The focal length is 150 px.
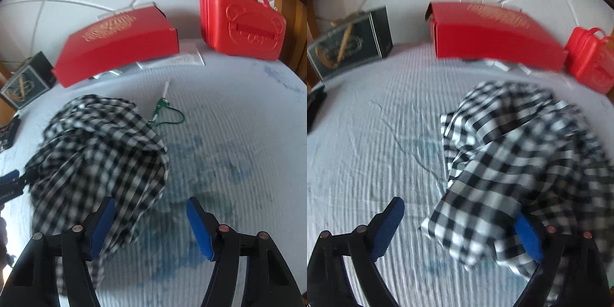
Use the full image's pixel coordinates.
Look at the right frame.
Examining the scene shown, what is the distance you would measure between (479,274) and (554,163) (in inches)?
6.35

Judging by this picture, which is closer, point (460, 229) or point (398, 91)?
point (460, 229)

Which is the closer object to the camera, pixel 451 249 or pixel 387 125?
pixel 451 249

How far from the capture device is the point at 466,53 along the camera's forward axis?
26.5 cm

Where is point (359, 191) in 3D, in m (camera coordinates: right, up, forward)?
(-0.150, -0.056, 0.174)

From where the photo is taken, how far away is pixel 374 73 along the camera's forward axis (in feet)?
0.995

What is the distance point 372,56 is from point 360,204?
40.8 cm

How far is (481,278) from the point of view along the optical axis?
0.134 meters

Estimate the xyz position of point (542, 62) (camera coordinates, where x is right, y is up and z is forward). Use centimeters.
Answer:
(21.4, 23.6, 27.9)

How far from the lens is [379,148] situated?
0.675 ft

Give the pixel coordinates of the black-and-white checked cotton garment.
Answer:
[521, 170]

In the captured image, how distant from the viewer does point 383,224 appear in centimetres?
6.9

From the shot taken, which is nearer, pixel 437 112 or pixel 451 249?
pixel 451 249

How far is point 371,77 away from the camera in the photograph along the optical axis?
29.6 centimetres

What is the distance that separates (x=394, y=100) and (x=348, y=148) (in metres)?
0.130

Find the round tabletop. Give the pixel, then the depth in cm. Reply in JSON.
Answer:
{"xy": [360, 141], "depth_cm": 21.0}

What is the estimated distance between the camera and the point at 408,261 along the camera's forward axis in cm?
13.9

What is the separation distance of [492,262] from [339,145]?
1.063 ft

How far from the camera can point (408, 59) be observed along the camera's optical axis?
32.5 centimetres

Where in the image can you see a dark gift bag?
(349, 50)
